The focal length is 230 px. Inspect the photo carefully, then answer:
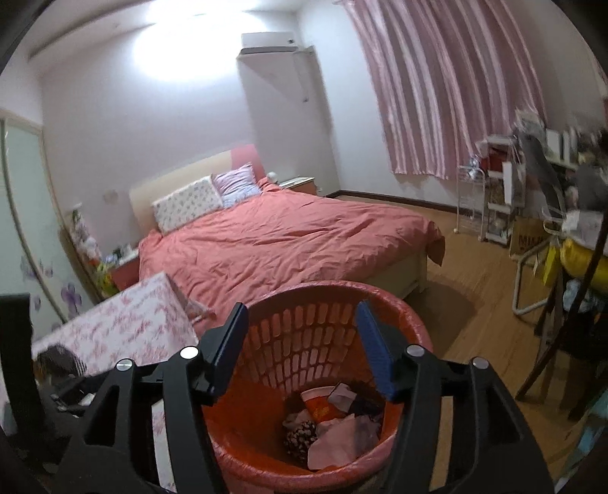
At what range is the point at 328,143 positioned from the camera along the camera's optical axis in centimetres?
289.6

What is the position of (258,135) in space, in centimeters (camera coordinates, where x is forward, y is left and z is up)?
(237.7, 50.7, 125.0)

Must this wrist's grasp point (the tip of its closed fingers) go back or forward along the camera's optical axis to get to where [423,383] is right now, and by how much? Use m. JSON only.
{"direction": "back", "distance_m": 0.072}

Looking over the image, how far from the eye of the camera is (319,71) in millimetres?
2415

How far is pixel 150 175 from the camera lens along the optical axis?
73.00 inches

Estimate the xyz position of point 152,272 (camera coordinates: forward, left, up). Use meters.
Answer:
(1.181, 0.907, -0.153)

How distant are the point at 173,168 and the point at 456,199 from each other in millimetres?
2755

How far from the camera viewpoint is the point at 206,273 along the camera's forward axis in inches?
38.54

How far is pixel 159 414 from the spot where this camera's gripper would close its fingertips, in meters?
0.203

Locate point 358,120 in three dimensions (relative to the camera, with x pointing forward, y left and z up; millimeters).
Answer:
(2380, -625, 1460)

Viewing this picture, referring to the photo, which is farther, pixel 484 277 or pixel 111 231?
pixel 111 231

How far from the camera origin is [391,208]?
1.129 m

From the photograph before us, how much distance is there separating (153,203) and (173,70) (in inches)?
57.59

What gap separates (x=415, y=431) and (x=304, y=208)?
4.819 feet

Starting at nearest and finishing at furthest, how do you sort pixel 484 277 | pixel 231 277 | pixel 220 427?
1. pixel 220 427
2. pixel 231 277
3. pixel 484 277

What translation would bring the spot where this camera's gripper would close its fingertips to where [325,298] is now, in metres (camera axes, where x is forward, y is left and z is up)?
(0.198, -0.029, -0.036)

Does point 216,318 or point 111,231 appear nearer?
point 216,318

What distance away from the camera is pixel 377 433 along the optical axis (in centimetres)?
27.0

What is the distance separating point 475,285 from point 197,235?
1.825 metres

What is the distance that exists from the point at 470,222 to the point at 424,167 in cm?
71.3

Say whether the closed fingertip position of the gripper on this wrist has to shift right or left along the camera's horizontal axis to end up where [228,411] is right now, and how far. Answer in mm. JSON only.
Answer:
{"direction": "left", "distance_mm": 91}

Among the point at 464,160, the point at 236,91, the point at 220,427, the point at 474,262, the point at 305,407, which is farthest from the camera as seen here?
the point at 236,91

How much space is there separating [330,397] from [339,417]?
0.042 m

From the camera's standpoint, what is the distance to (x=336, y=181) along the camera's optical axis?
310.7cm

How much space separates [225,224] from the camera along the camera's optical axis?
65.36 inches

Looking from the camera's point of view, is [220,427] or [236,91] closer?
[220,427]

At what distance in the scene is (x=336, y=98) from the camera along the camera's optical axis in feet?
8.027
